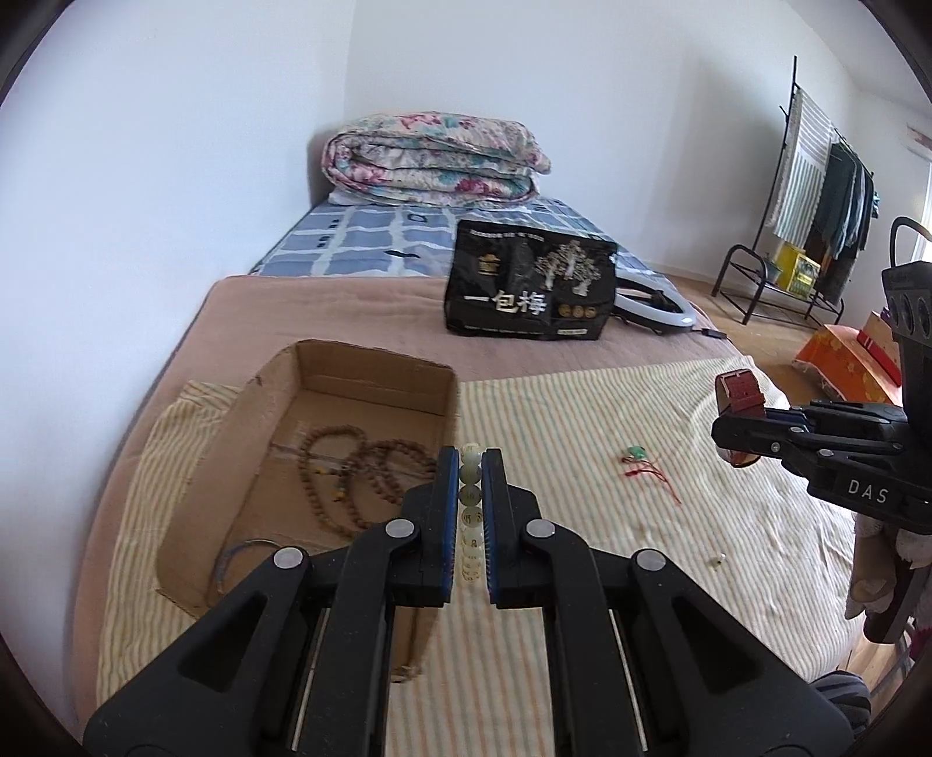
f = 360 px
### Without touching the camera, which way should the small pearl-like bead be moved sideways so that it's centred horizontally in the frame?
Left

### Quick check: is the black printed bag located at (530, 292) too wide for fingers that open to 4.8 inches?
Yes

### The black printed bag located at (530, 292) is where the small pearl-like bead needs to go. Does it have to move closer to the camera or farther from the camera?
Farther

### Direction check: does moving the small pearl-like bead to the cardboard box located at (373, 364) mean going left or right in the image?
Left

